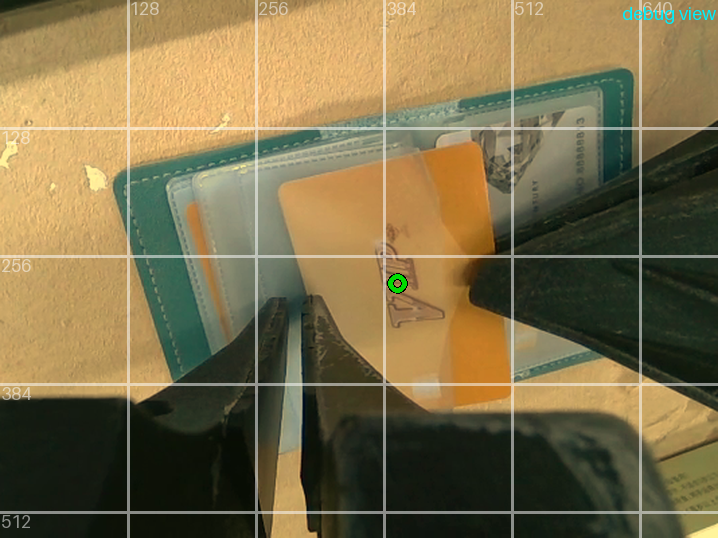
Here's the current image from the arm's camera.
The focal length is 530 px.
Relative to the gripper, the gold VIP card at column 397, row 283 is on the right.
